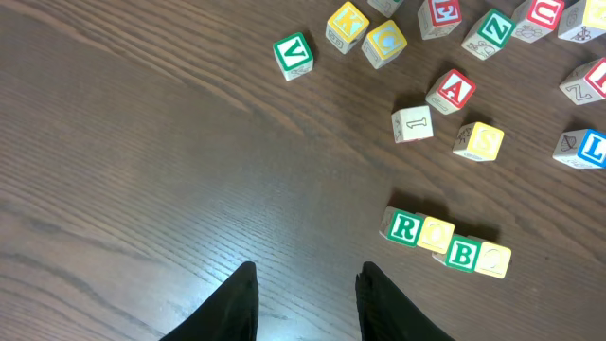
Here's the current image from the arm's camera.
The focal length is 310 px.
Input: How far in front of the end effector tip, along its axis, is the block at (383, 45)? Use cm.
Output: about 25 cm
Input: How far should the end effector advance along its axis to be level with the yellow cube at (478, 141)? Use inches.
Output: about 8 in
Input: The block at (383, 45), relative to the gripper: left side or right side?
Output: right
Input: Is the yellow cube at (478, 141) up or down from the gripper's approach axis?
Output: down
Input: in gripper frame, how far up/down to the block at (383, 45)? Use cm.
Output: 5 cm up
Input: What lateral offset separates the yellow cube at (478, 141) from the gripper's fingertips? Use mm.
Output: 166 mm right
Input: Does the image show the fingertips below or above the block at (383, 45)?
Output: below
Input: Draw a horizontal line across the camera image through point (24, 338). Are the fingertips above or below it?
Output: above
